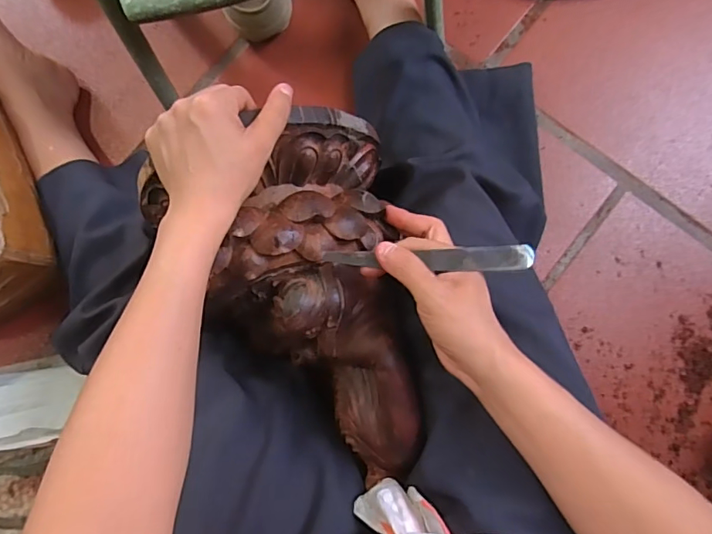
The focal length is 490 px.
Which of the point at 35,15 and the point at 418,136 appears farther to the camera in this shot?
the point at 35,15

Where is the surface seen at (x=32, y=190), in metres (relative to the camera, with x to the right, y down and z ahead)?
(-0.365, -0.088, 0.551)

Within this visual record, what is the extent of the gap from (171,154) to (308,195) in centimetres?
10.2

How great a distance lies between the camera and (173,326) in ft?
1.01

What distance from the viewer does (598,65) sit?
2.024ft

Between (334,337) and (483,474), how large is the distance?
152 mm

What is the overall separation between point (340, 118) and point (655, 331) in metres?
0.45

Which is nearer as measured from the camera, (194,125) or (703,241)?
(194,125)

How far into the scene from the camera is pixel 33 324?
0.64 metres

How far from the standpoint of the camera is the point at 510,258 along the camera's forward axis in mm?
353

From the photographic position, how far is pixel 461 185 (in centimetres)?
46.6

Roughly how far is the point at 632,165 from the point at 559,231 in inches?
5.02

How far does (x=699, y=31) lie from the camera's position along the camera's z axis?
611 mm

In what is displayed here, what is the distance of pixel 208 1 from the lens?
14.94 inches

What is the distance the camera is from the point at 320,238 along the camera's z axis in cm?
37.1

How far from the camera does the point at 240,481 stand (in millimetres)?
402

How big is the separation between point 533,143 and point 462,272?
12.84 inches

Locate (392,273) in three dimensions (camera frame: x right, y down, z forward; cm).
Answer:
(2.6, 0.4, 35.3)

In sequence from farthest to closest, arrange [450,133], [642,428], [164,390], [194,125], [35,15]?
[35,15]
[642,428]
[450,133]
[194,125]
[164,390]

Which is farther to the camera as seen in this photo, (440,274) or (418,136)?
(418,136)

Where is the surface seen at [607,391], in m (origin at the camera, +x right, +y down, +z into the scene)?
(0.289, 0.142, 0.573)

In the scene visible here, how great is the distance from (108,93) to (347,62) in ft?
1.07

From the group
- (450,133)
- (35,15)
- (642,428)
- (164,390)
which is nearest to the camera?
(164,390)
